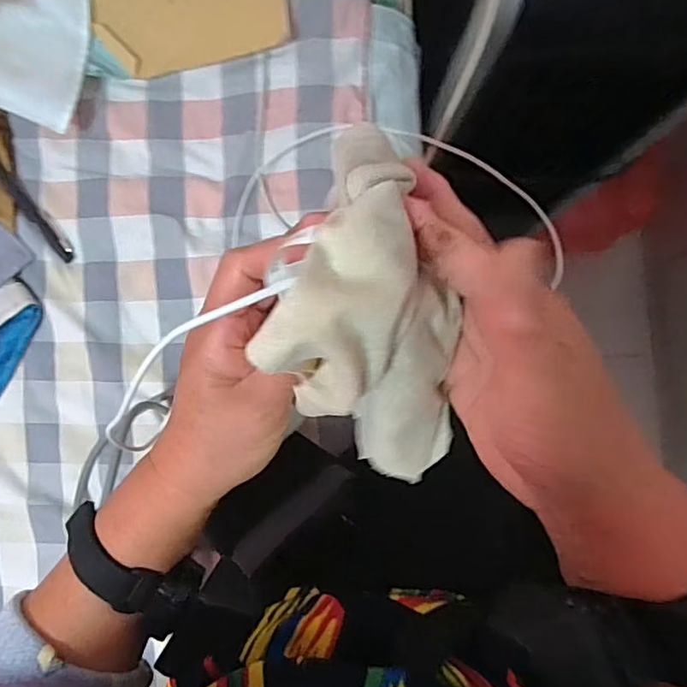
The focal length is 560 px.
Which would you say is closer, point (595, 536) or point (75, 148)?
point (595, 536)

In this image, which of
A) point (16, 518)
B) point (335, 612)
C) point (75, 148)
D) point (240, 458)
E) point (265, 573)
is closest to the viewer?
point (240, 458)

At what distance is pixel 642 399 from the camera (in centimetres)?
112.0

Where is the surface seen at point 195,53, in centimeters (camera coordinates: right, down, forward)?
(-14.3, -26.5, 53.5)

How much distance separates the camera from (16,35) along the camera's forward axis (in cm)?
48.7

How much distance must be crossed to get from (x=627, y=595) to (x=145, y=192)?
473 millimetres

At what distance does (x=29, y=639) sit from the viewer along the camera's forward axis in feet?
0.826

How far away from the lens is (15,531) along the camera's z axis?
467 millimetres

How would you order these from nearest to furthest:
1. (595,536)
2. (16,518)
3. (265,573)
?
(595,536)
(265,573)
(16,518)

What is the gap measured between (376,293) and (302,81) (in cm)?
40.7

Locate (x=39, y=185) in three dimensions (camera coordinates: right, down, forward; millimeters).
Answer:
(-292, -150, 513)

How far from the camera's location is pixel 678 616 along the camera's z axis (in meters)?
0.224

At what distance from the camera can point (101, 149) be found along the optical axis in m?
0.522

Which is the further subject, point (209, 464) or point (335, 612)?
point (335, 612)

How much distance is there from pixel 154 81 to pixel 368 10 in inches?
8.10

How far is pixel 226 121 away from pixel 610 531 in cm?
46.9

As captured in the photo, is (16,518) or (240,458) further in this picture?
(16,518)

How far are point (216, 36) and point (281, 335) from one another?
0.452m

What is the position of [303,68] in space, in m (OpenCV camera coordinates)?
(-0.044, -0.245, 0.540)

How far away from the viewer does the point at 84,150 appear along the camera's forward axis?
51.9 centimetres

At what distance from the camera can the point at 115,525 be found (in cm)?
26.4

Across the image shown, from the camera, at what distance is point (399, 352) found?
0.789 feet

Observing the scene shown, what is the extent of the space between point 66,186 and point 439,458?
434 mm
